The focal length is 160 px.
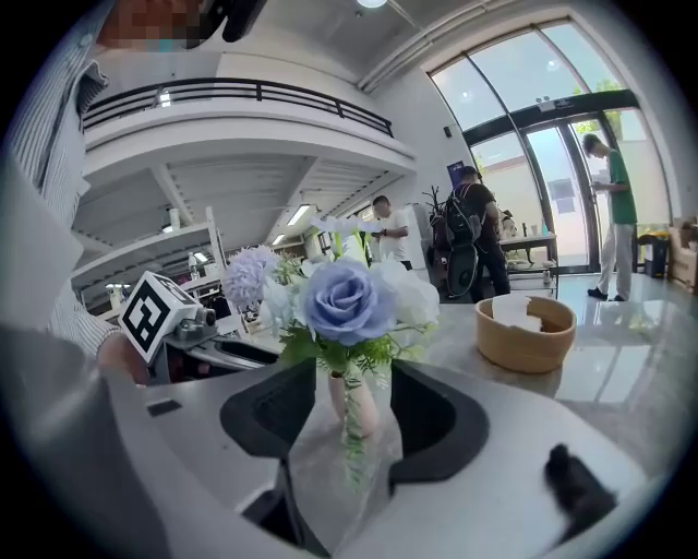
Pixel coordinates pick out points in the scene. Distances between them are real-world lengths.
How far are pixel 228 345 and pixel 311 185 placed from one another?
11.819ft

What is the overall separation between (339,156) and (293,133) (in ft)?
2.390

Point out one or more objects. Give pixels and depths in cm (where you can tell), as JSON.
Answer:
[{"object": "vase", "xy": [360, 405], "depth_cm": 18.6}, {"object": "blue rose", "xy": [347, 300]}]

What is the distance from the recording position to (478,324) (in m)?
0.303

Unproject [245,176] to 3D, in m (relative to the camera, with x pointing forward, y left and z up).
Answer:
(2.045, 1.635, 1.586)

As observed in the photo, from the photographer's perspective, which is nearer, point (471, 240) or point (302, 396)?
point (302, 396)

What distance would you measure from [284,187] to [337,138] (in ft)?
4.945

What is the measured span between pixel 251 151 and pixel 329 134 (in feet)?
3.216

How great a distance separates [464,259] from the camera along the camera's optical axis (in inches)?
51.06

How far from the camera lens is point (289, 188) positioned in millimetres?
2793

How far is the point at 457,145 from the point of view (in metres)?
2.102

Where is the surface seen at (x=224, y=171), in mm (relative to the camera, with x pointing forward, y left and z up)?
(1733, 1801, 1511)

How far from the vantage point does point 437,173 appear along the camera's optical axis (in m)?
2.538

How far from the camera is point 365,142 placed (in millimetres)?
2037

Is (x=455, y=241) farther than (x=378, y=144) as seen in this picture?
No

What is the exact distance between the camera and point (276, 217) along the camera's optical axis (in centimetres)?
382.5

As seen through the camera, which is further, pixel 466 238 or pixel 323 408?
pixel 466 238

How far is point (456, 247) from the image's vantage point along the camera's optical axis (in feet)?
4.508
